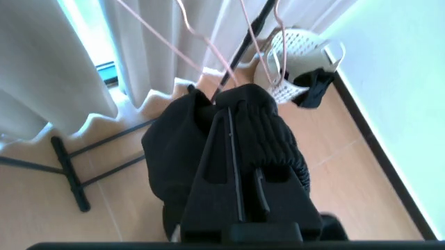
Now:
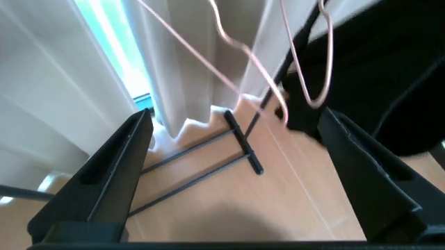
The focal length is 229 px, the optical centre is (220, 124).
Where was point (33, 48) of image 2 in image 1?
out of view
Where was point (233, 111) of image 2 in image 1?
[196, 84]
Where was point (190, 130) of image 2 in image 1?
[154, 101]
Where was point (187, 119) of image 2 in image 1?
[151, 90]
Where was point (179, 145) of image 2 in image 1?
[142, 115]
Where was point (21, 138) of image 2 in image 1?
out of view
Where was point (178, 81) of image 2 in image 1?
[142, 53]
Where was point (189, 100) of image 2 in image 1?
[153, 72]
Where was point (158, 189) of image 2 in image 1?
[121, 157]
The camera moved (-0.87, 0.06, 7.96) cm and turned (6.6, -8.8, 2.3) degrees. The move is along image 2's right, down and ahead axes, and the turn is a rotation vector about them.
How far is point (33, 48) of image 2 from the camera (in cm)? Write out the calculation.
In image 1: out of view, so can't triangulate
Depth by eye ~ 50.3 cm
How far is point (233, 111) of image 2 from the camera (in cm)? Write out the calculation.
In image 1: (196, 84)
Lens distortion: small
Without the rotation = (196, 84) rotated by (-6.6, 8.8, -2.3) degrees = (230, 111)
Parallax in x = 230 - 233 = -3 px, too small to triangulate
Depth by eye ~ 134.8 cm
